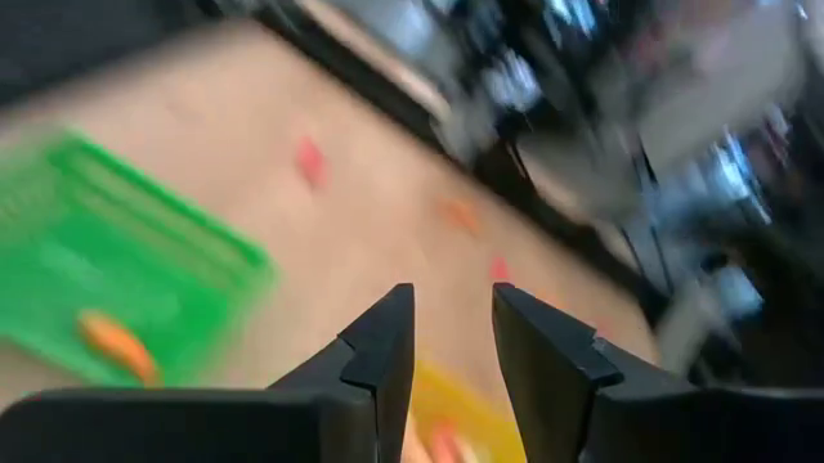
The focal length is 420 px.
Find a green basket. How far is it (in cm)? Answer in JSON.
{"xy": [112, 250], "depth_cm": 27.8}
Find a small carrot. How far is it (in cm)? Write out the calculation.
Position in the image: (110, 336)
Opposite edges: (80, 315), (159, 374)
Size in the image = sqrt((159 - 80)^2 + (374 - 315)^2) = 99 px
Actual size: about 5.8 cm
Depth = focal length * actual size / size in the image = 420 * 5.8 / 99 = 24.6 cm
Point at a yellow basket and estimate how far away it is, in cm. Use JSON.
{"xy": [444, 403], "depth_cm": 31.0}
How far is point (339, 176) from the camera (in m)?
0.45
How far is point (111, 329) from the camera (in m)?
0.25
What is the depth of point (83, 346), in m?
0.24
